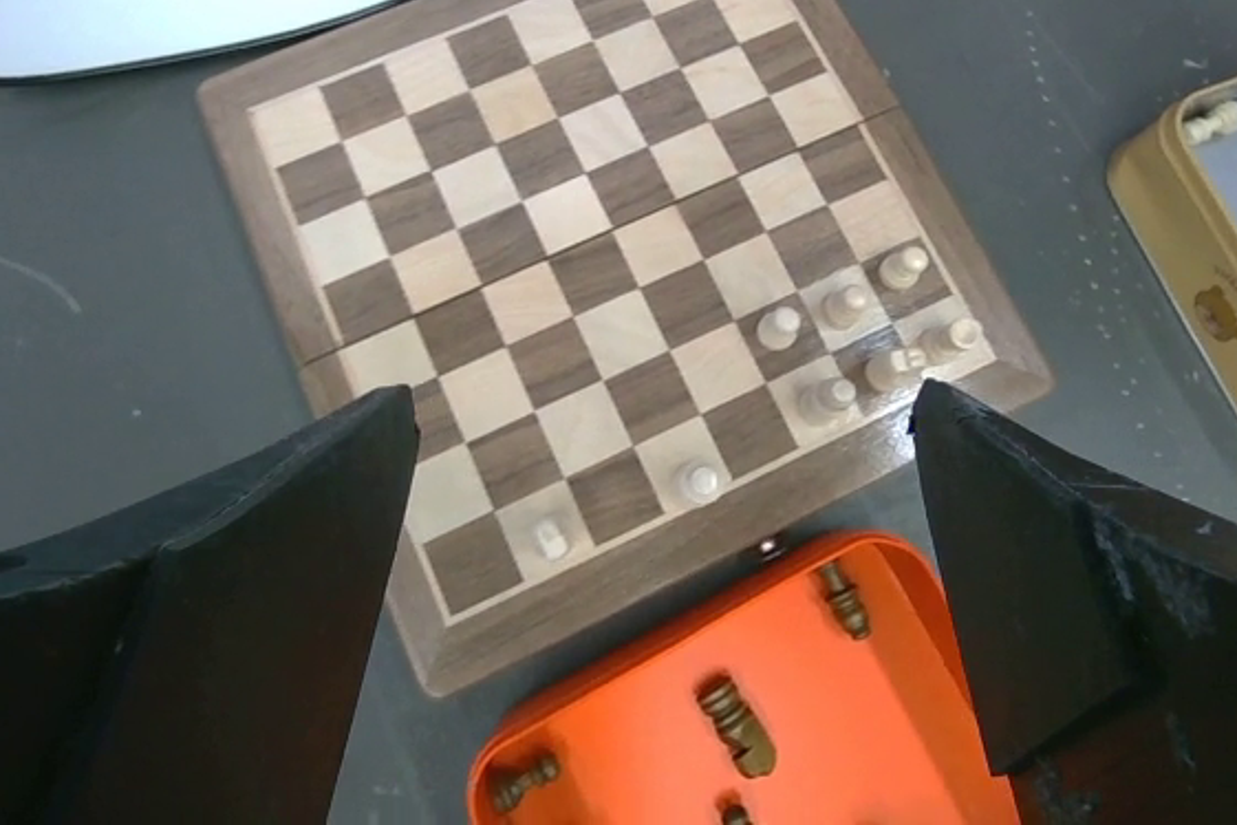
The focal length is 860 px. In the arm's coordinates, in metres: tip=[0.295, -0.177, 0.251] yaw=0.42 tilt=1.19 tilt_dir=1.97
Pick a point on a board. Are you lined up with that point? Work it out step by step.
Board: at (534, 190)
Going straight down, the gripper lands at: (644, 507)
Error right in the picture ≈ -0.049 m
Error up in the picture ≈ 0.135 m
Picture right, in the arm's axes = (cos(yaw), sin(yaw)) = (cos(0.42), sin(0.42)) = (0.913, 0.408)
Picture up, in the arm's axes = (-sin(yaw), cos(yaw)) = (-0.408, 0.913)
Move = error right × picture right + error up × picture up = -0.049 × (0.913, 0.408) + 0.135 × (-0.408, 0.913) = (-0.100, 0.103) m
New position = tip + move = (0.295, -0.177) + (-0.100, 0.103) = (0.195, -0.074) m
Length of the move = √((-0.100)² + 0.103²) = 0.144 m
Lined up (within 0.02 m)? 0.144 ≥ 0.02, so no
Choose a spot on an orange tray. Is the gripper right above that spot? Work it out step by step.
Orange tray: at (872, 726)
Going straight down, the gripper lands at: (644, 507)
Error right in the picture ≈ 0.093 m
Error up in the picture ≈ -0.085 m
Picture right, in the arm's axes = (cos(yaw), sin(yaw)) = (cos(0.42), sin(0.42)) = (0.913, 0.408)
Picture up, in the arm's axes = (-sin(yaw), cos(yaw)) = (-0.408, 0.913)
Move = error right × picture right + error up × picture up = 0.093 × (0.913, 0.408) + (-0.085) × (-0.408, 0.913) = (0.120, -0.040) m
New position = tip + move = (0.295, -0.177) + (0.120, -0.040) = (0.415, -0.217) m
Length of the move = √(0.120² + (-0.040)²) = 0.126 m
Lined up (within 0.02 m)? 0.126 ≥ 0.02, so no
